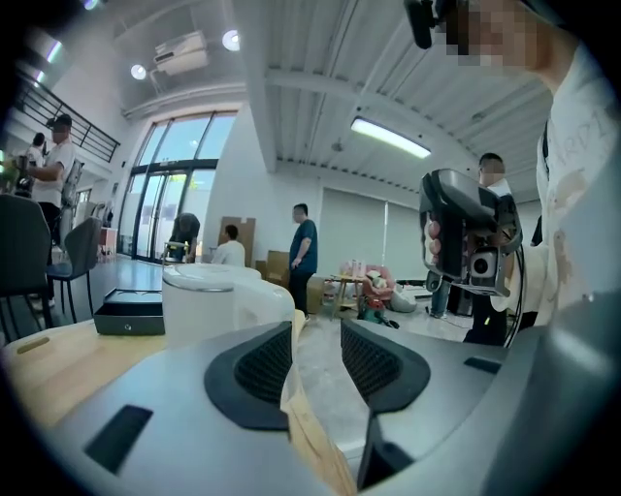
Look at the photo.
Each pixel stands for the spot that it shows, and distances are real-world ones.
d(point (329, 216), point (296, 192)) ... 0.91 meters
d(point (352, 211), point (274, 125)) ... 2.42 meters
d(point (306, 246), point (315, 131)) ... 1.91 meters
point (274, 125) depth ... 1.82 meters
point (293, 201) distance from viewpoint ... 3.01 meters
estimated depth of point (306, 246) ... 1.71 meters
point (352, 211) camera depth ... 3.38 meters
